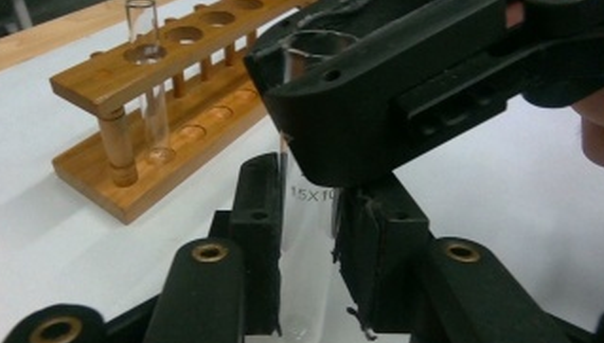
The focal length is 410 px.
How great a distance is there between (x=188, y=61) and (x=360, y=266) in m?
0.17

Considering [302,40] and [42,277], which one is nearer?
[302,40]

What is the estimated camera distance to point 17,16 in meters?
1.44

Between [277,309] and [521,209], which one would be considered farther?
[521,209]

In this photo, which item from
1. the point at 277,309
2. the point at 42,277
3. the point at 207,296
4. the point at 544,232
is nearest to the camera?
the point at 207,296

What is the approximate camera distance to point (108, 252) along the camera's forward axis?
21.8 centimetres

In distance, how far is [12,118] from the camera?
0.29m

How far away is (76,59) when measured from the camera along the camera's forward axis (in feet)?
1.17

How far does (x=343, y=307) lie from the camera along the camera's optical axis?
213 millimetres

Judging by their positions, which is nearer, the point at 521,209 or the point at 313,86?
the point at 313,86

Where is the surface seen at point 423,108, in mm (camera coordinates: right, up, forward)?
(21, 11, 74)

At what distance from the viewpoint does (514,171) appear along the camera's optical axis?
312mm

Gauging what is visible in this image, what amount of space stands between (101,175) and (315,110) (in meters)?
0.21

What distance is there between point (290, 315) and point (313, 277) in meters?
0.01

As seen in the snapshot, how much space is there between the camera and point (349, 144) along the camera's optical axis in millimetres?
82

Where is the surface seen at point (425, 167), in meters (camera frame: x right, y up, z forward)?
(0.088, 0.003, 0.304)

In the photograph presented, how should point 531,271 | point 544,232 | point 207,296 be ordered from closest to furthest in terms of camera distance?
point 207,296 < point 531,271 < point 544,232

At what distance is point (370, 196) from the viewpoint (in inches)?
3.11

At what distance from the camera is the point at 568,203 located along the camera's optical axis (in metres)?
0.29

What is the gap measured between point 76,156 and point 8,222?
0.177 ft

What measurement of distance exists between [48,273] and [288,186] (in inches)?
7.30

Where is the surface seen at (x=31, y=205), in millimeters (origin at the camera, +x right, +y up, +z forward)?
(-164, -21, 235)

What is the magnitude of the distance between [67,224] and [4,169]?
0.231 ft
